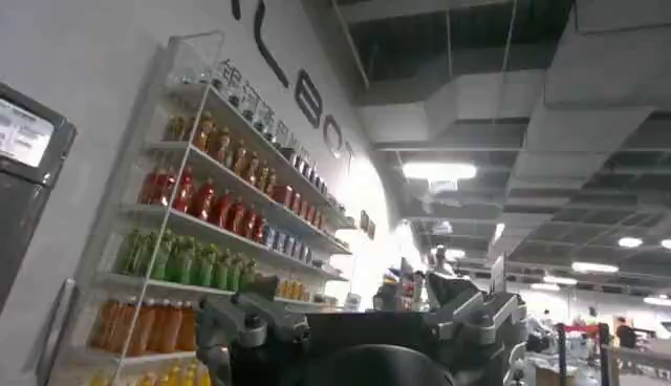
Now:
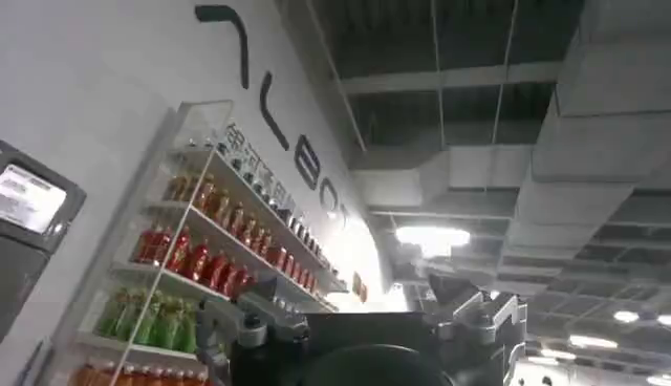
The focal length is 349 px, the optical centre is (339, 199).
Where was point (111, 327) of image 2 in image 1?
[128, 265]
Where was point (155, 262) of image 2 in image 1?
[162, 202]
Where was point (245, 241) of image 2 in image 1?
[250, 180]
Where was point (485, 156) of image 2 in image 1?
[496, 85]
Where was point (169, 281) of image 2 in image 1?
[177, 220]
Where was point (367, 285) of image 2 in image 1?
[375, 223]
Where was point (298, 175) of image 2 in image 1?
[300, 113]
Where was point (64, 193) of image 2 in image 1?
[51, 125]
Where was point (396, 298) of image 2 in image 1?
[404, 234]
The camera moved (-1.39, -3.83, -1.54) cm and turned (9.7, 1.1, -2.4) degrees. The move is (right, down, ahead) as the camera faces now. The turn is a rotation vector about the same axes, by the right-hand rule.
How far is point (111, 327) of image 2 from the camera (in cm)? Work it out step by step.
Same point in image 1: (128, 265)
Lens distortion: small
Without the rotation = (128, 265) rotated by (-9.7, -1.1, 2.4) degrees = (105, 320)
Parallax in y = 320 − 327 = -7 px, too small to triangulate
Estimated depth ≈ 147.4 cm
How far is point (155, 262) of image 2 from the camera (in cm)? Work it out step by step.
Same point in image 1: (162, 202)
Lens distortion: small
Without the rotation = (162, 202) rotated by (-9.7, -1.1, 2.4) degrees = (150, 254)
Parallax in y = 254 − 262 = -8 px, too small to triangulate
Estimated depth ≈ 155.1 cm
